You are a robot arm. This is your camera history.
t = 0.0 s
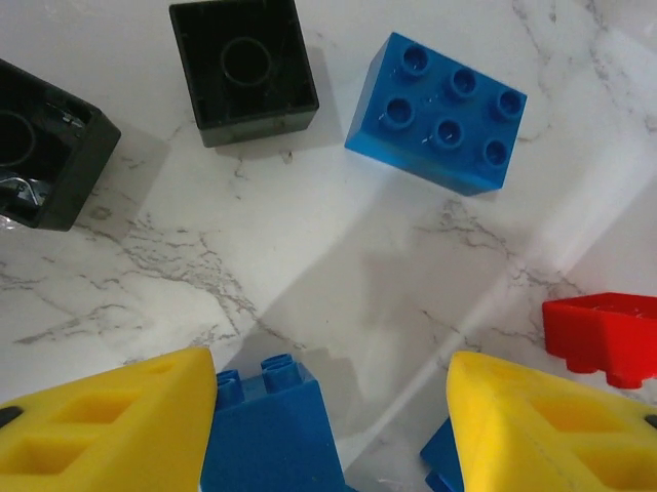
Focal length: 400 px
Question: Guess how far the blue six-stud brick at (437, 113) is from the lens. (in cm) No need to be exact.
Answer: 12 cm or so.

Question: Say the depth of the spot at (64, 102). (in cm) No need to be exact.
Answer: Around 9 cm.

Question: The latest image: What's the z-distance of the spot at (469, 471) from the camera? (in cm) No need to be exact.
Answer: Roughly 8 cm from the viewpoint.

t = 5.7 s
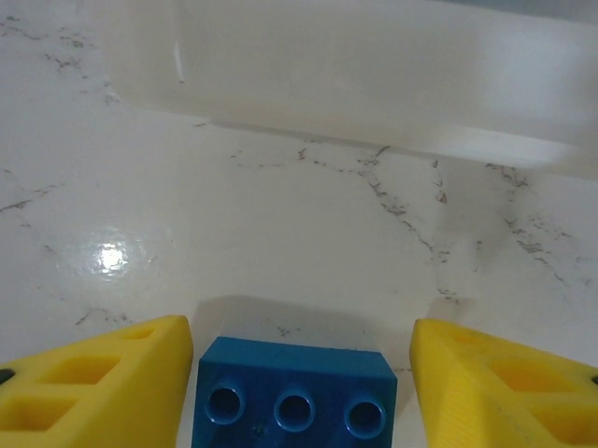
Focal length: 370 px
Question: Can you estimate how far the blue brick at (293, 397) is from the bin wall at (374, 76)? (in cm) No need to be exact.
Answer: About 9 cm.

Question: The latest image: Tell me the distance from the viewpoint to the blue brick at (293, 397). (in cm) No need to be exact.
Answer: The blue brick at (293, 397) sits about 8 cm away.

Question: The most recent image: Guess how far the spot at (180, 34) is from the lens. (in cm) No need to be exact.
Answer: About 11 cm from the camera.

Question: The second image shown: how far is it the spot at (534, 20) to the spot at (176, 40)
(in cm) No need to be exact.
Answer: About 10 cm.

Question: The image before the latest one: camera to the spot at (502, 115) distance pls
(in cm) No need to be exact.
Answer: Estimated at 12 cm.

